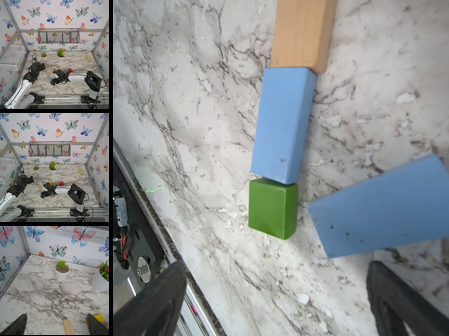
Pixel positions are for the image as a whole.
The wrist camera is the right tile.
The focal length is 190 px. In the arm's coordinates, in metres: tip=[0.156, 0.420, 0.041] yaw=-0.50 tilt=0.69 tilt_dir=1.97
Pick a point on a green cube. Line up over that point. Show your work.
Green cube: at (273, 207)
Where the gripper would land: (301, 246)
Gap right in the picture ≈ -0.011 m
Gap up in the picture ≈ 0.027 m
Picture right, in the arm's axes = (cos(yaw), sin(yaw)) = (cos(-0.50), sin(-0.50)) = (0.878, -0.479)
Picture up, in the arm's axes = (-sin(yaw), cos(yaw)) = (0.479, 0.878)
Move = gap right × picture right + gap up × picture up = -0.011 × (0.878, -0.479) + 0.027 × (0.479, 0.878) = (0.003, 0.029) m
Target = tip + move = (0.156, 0.420) + (0.003, 0.029) = (0.159, 0.449) m
Length of the move = √(0.003² + 0.029²) = 0.029 m
Lined up to begin with (within 0.02 m)? 0.029 ≥ 0.02, so no
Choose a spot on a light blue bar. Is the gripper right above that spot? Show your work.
Light blue bar: at (284, 125)
Where the gripper would land: (301, 246)
Gap right in the picture ≈ -0.004 m
Gap up in the picture ≈ 0.072 m
Picture right, in the arm's axes = (cos(yaw), sin(yaw)) = (cos(-0.50), sin(-0.50)) = (0.878, -0.479)
Picture up, in the arm's axes = (-sin(yaw), cos(yaw)) = (0.479, 0.878)
Move = gap right × picture right + gap up × picture up = -0.004 × (0.878, -0.479) + 0.072 × (0.479, 0.878) = (0.031, 0.065) m
Target = tip + move = (0.156, 0.420) + (0.031, 0.065) = (0.187, 0.485) m
Length of the move = √(0.031² + 0.065²) = 0.072 m
Lined up (within 0.02 m)? 0.072 ≥ 0.02, so no
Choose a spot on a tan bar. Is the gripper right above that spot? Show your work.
Tan bar: at (303, 32)
Where the gripper would land: (301, 246)
Gap right in the picture ≈ 0.007 m
Gap up in the picture ≈ 0.116 m
Picture right, in the arm's axes = (cos(yaw), sin(yaw)) = (cos(-0.50), sin(-0.50)) = (0.878, -0.479)
Picture up, in the arm's axes = (-sin(yaw), cos(yaw)) = (0.479, 0.878)
Move = gap right × picture right + gap up × picture up = 0.007 × (0.878, -0.479) + 0.116 × (0.479, 0.878) = (0.062, 0.098) m
Target = tip + move = (0.156, 0.420) + (0.062, 0.098) = (0.218, 0.518) m
Length of the move = √(0.062² + 0.098²) = 0.116 m
Lined up (within 0.02 m)? 0.116 ≥ 0.02, so no
